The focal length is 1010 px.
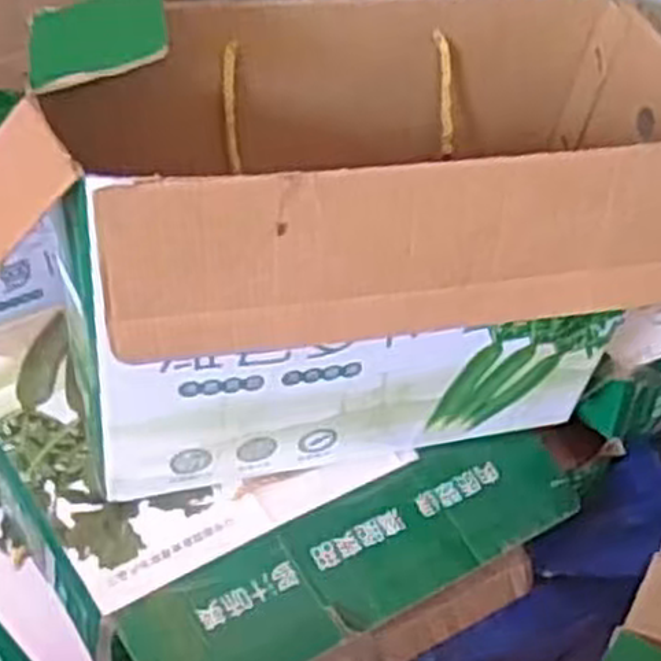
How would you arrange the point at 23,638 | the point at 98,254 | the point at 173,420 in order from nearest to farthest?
the point at 98,254 < the point at 173,420 < the point at 23,638

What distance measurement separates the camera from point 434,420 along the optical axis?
695mm

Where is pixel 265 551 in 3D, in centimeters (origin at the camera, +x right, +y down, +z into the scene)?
(-4.4, 14.8, 65.9)

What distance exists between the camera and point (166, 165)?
63.2 centimetres

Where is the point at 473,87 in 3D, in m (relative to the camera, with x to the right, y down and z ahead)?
(0.092, -0.151, 0.676)

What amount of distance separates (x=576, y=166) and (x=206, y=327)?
212 mm

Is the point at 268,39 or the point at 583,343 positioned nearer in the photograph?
the point at 268,39

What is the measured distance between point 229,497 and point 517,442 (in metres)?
0.222

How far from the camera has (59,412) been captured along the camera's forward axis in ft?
2.341

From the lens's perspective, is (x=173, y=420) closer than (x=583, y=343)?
Yes

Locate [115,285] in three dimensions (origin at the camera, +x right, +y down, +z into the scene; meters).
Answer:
(-0.103, -0.020, 0.495)

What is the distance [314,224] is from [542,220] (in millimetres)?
129

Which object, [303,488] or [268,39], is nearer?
[268,39]

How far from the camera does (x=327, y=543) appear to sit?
67.1cm

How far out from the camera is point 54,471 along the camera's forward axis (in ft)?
2.237

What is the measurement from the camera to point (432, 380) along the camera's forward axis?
65.8 centimetres

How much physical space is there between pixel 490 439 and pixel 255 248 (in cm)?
30.9

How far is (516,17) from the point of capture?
0.653m

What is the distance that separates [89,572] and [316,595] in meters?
0.147

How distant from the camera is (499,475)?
2.383ft

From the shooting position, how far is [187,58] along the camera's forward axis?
0.601 meters

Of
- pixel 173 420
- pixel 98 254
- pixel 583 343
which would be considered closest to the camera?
pixel 98 254

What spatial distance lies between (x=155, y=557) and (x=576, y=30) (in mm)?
429
